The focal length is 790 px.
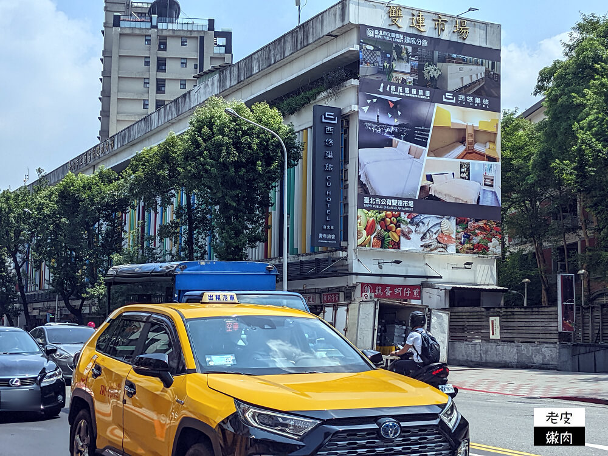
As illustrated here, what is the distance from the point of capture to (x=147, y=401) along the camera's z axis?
584cm

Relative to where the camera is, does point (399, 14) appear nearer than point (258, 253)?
Yes

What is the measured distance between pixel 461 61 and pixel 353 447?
3641 cm

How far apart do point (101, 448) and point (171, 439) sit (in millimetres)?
1608

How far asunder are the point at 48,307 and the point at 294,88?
44824 millimetres

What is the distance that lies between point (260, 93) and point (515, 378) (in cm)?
2391

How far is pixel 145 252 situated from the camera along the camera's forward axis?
43.2 meters

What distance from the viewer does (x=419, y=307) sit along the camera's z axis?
25.9 m

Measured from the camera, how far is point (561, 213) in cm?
4369

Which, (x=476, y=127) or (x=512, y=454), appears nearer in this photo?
(x=512, y=454)

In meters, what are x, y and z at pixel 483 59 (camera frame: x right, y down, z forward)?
(8.97, -8.42, 39.59)

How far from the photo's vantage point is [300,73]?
40.2 m

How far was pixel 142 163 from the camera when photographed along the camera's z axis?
37969 millimetres

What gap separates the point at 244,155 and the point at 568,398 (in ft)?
61.2

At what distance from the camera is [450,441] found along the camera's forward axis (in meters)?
5.03

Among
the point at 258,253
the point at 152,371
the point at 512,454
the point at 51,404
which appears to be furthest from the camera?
the point at 258,253

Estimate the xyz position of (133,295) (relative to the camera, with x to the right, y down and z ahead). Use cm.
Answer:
(-419, 165, 1942)

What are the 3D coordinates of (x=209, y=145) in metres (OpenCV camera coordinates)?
(-3.91, -3.40, 32.66)

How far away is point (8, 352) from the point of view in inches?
508

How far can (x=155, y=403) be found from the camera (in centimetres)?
570

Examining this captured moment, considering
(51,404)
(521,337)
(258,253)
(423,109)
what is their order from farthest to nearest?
(258,253) → (423,109) → (521,337) → (51,404)

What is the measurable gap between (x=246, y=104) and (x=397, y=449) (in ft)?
136

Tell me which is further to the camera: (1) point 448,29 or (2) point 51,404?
(1) point 448,29
